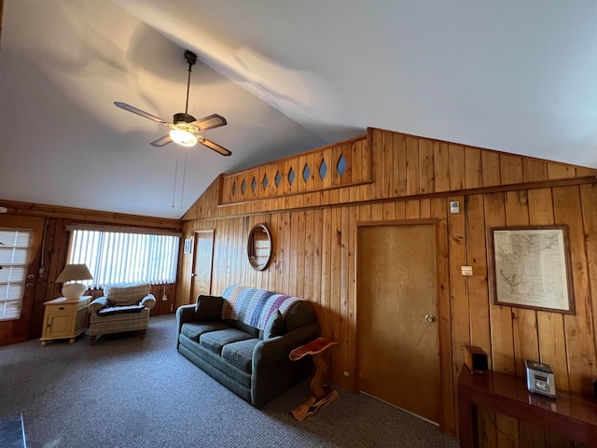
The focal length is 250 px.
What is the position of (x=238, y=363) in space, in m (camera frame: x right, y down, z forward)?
(-0.66, 1.53, 2.72)

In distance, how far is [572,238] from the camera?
6.23 feet

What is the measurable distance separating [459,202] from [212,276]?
177 inches

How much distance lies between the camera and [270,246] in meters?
3.99

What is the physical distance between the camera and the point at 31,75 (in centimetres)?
272

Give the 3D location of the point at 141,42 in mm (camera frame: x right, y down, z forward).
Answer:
(-1585, -1830, 2500)

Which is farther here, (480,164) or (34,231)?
(34,231)

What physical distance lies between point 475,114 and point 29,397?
4.75 meters

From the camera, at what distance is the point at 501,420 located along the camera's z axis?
80.1 inches

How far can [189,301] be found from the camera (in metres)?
5.63

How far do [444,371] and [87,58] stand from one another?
15.7ft

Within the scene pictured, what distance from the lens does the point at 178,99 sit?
10.8 ft

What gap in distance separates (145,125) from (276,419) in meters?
4.08

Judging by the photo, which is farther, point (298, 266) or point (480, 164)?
point (298, 266)

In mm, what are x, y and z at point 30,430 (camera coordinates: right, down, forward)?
(-2289, 1763, 2115)

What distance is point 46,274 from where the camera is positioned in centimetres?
446

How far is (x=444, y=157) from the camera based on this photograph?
2.44m

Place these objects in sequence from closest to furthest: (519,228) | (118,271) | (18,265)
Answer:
(519,228) → (18,265) → (118,271)

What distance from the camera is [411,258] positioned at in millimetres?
2654

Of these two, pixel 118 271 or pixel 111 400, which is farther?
pixel 118 271

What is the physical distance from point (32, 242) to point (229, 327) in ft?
12.6

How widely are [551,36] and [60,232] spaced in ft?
21.5

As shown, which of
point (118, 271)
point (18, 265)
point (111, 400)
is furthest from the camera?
point (118, 271)
